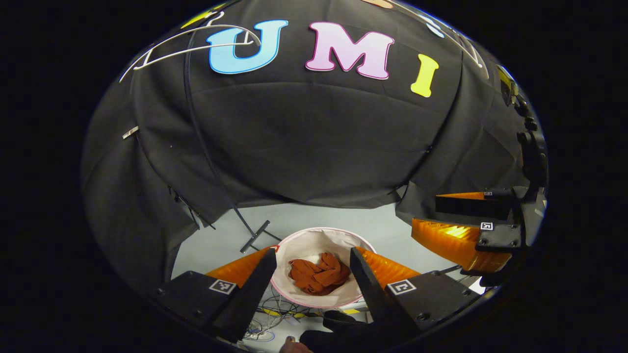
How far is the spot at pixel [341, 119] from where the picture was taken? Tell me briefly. Maybe 61 centimeters.
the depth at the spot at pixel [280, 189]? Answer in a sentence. The camera is 98 centimeters from the spot at pixel [280, 189].
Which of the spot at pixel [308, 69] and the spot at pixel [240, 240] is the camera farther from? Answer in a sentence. The spot at pixel [240, 240] is further away.
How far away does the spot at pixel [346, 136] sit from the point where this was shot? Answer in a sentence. It's roughly 69 centimeters from the lens.
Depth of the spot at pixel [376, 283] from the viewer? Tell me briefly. Depth: 8 centimeters.
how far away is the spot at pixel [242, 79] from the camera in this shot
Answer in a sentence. That's 43 centimeters.
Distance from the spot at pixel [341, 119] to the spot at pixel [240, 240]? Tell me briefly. Roughly 106 centimeters in a straight line.
